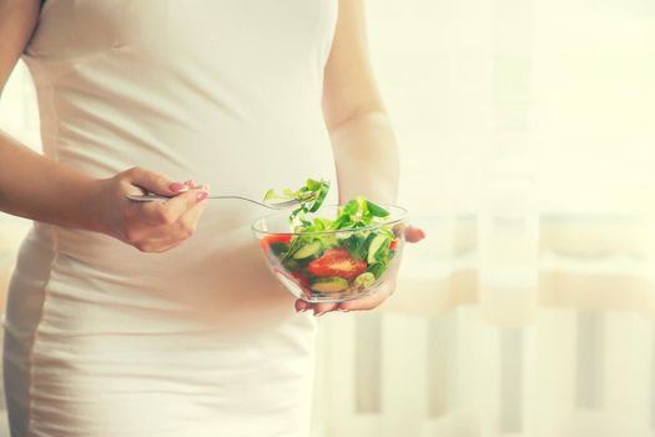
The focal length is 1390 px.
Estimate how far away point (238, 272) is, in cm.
153.5
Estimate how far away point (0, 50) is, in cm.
146.0
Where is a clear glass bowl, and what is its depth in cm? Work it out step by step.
Location: (331, 255)
Opposite edges: (263, 255), (401, 255)
Size in the image = 401 - 263 = 138 px
True size ≈ 14.1 cm
Distance = focal length · true size / size in the image = 1390 · 14.1 / 138 = 142.0 cm
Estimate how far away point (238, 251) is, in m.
1.53
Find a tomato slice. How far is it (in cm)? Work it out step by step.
Location: (337, 265)
Opposite edges: (308, 265), (366, 265)
Size in the image = 366 - 308 = 58 px
True size ≈ 5.8 cm
Distance = focal length · true size / size in the image = 1390 · 5.8 / 58 = 139.0 cm
